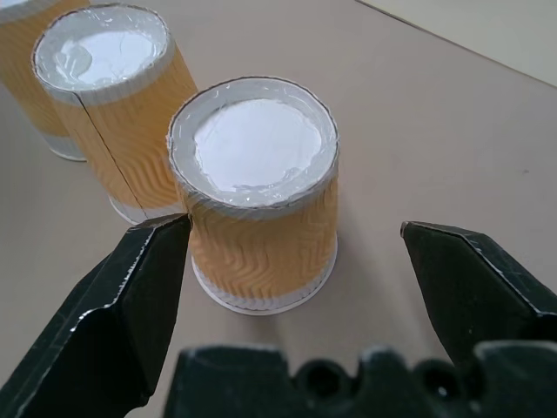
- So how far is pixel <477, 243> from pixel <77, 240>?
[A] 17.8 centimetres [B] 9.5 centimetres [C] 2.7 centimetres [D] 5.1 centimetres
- A
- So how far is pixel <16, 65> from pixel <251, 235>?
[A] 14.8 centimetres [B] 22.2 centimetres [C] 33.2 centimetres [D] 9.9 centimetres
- A
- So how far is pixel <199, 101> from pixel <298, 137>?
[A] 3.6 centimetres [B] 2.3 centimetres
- A
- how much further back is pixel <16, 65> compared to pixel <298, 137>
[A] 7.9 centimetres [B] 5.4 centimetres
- B
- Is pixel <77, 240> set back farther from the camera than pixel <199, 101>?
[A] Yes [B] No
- A
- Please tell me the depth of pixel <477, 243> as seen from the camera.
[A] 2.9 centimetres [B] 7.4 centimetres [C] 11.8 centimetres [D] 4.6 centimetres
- B
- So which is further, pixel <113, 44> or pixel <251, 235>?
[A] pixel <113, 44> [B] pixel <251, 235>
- A
